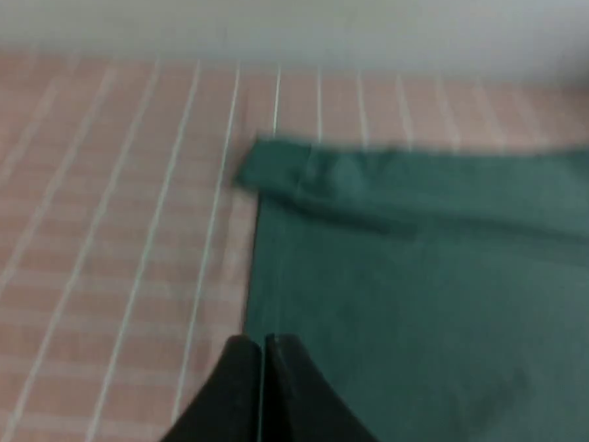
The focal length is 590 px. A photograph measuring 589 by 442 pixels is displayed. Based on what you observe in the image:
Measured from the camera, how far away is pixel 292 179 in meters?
0.523

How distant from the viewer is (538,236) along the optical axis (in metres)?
0.504

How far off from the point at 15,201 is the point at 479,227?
15.02 inches

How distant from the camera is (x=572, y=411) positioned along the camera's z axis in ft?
1.298

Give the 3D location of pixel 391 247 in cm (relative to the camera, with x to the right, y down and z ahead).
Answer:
(7.7, 2.2, 48.0)

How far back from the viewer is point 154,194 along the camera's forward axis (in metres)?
0.495

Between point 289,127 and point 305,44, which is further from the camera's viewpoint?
point 305,44

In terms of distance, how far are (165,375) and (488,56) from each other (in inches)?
21.67

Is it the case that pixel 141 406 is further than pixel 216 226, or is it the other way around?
pixel 216 226

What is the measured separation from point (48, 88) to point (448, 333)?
0.443 m

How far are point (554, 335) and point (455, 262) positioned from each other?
86mm

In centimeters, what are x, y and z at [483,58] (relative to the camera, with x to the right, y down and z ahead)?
(22.3, -19.2, 72.6)

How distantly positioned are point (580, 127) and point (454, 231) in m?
0.255

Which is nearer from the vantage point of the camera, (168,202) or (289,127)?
(168,202)

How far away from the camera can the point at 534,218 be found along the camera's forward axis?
51.6 cm

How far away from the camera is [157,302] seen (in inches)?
16.34

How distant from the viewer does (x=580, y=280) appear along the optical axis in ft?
1.569

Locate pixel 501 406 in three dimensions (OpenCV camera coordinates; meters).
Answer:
(0.132, 0.119, 0.392)

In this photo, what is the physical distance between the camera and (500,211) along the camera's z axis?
0.518 m

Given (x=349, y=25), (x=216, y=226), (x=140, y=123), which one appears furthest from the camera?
(x=349, y=25)

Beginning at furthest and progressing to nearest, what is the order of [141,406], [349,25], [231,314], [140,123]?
[349,25] → [140,123] → [231,314] → [141,406]

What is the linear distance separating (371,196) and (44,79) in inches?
13.95

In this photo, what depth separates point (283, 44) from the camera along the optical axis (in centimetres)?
70.2
